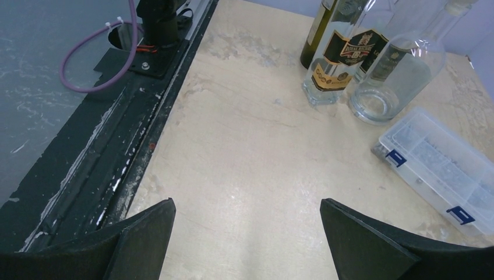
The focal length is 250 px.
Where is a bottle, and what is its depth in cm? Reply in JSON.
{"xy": [410, 60], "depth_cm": 38.3}
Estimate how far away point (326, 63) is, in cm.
42.1
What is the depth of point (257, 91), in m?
0.489
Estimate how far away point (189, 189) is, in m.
0.359
